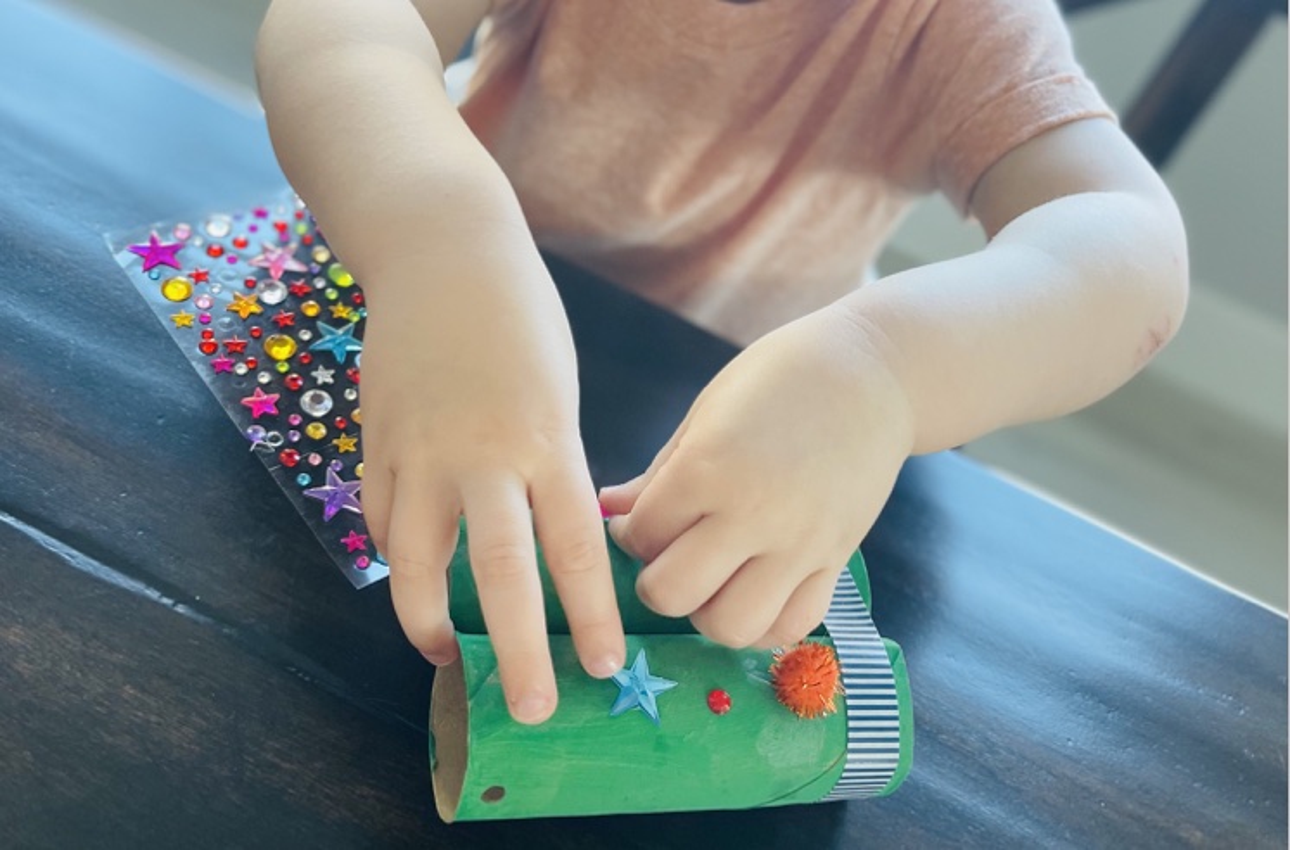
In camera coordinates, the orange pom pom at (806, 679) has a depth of 35.8cm.
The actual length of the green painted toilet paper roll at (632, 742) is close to 10.0cm.
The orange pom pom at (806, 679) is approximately 1.5cm in width.
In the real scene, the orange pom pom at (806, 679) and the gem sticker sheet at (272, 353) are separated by 16.0cm, point to point.
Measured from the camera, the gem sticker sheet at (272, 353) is 41.8cm away.
